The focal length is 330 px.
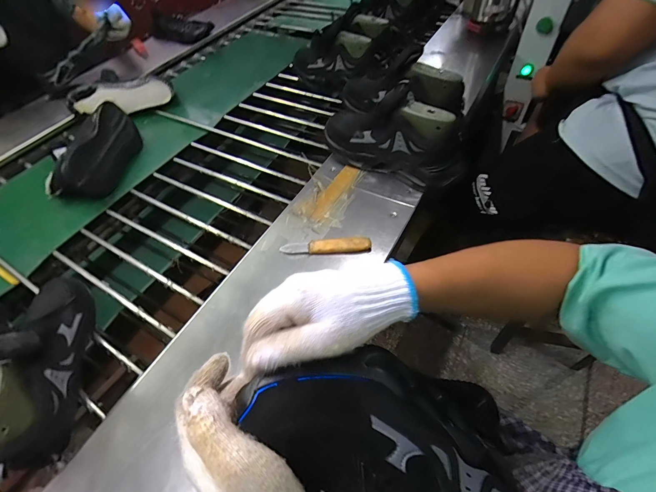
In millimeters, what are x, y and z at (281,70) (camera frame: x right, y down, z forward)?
(-160, -600, 1112)

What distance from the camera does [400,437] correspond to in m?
0.27

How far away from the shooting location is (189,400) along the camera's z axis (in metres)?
0.24

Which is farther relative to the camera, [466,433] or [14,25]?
[14,25]

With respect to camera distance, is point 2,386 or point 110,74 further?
point 110,74

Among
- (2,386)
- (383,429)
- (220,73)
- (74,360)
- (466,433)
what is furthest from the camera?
(220,73)

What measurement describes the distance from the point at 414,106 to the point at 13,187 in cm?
102.6

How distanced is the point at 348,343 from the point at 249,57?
4.179ft

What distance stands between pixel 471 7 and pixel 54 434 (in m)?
1.40

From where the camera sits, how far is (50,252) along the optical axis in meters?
0.71

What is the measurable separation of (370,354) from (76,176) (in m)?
0.79

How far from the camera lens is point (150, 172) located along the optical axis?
836 millimetres

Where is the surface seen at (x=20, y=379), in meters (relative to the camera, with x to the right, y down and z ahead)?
(-0.398, 0.173, 0.422)

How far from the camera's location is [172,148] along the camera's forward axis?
2.991ft

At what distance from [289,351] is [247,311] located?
311 millimetres

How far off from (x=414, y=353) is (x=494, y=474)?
868 mm

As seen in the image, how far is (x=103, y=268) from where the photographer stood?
1051 millimetres

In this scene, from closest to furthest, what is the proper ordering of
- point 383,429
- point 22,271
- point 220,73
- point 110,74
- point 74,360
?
point 383,429 → point 74,360 → point 22,271 → point 110,74 → point 220,73

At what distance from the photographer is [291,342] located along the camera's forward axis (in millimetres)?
255

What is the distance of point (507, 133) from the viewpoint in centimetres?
121.4

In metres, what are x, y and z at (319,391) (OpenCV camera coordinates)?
(-0.007, 0.118, 0.264)

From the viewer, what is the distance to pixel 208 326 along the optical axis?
51.7 cm

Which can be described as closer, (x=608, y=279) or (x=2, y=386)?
(x=608, y=279)
